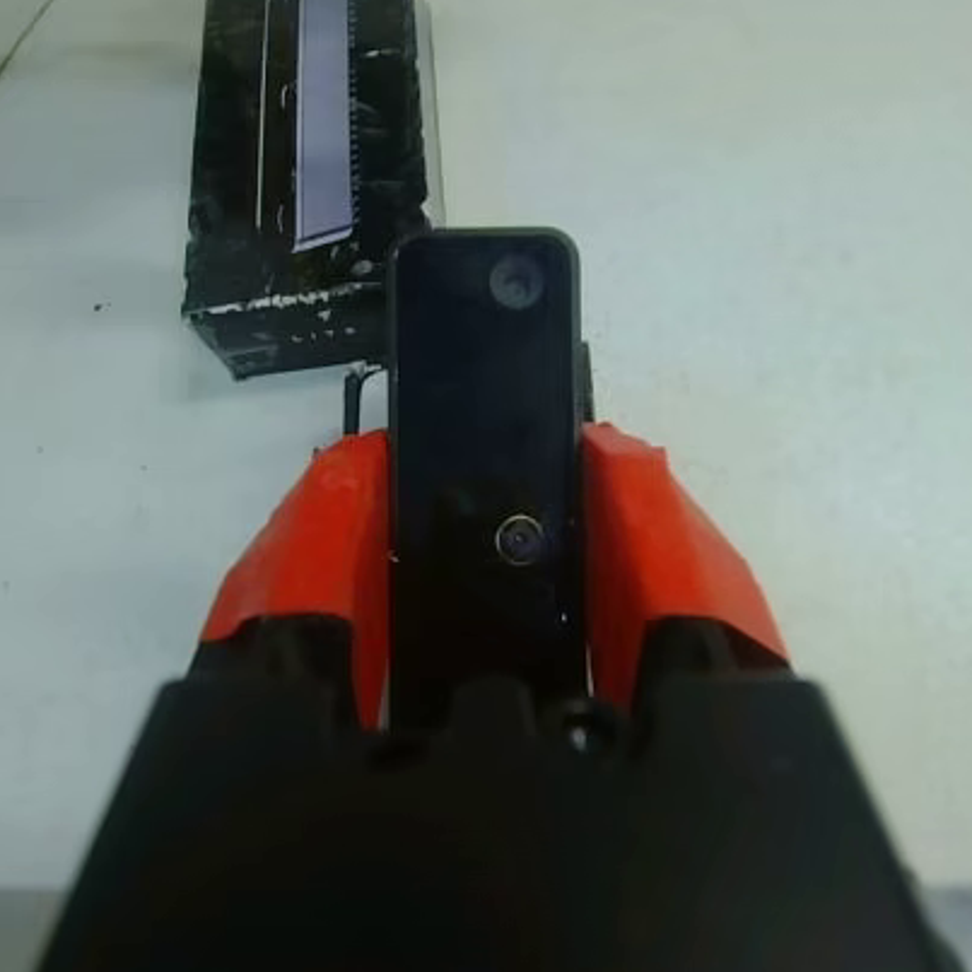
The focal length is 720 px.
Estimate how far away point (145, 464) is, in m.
0.164
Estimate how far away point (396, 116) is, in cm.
15.4
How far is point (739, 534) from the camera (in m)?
0.141
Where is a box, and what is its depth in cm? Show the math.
Pixel: (317, 109)
Edges: (196, 150), (435, 150)
Size in pixels = 435 - 196 = 239 px
Actual size ≈ 5.3 cm
Depth = focal length · actual size / size in pixels = 720 · 5.3 / 239 = 16.0 cm
